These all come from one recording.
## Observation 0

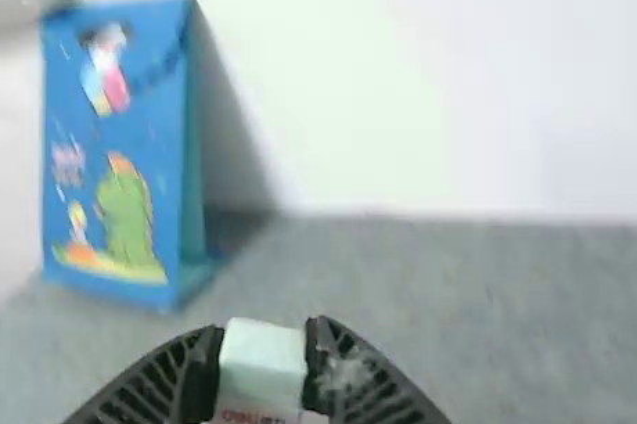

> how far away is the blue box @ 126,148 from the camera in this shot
558 mm.
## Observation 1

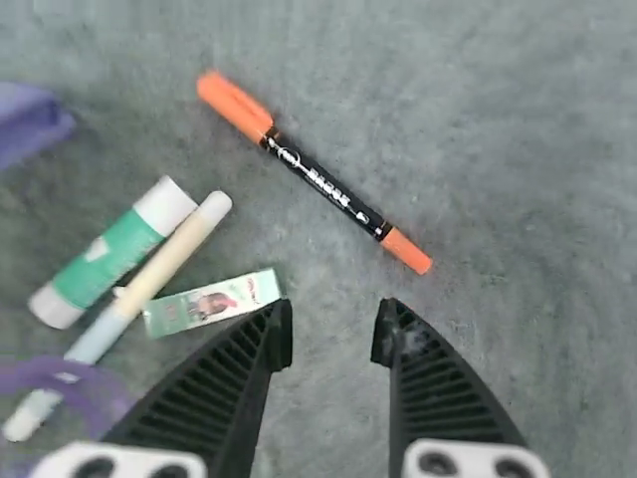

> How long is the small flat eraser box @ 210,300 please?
59 mm.
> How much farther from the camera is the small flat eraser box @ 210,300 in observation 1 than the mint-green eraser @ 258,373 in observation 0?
81 mm.
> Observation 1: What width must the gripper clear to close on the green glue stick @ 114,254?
19 mm.
